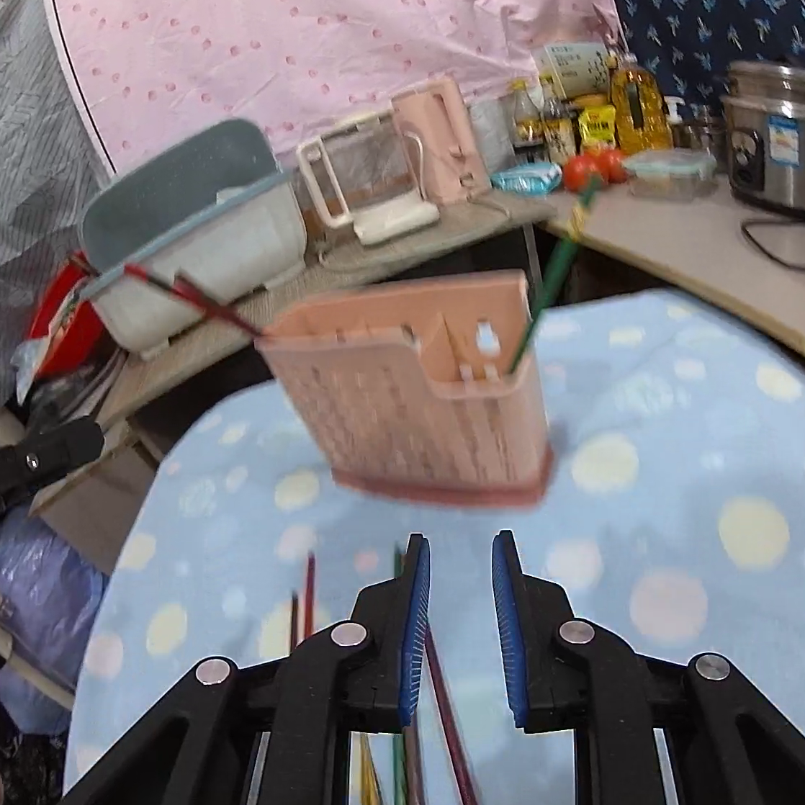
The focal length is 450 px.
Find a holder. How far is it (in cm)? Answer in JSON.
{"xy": [415, 402], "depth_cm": 26.7}
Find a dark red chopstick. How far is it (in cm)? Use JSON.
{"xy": [458, 747], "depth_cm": 19.7}
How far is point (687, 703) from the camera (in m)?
0.060
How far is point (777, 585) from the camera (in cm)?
20.9
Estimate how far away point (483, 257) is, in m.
0.715
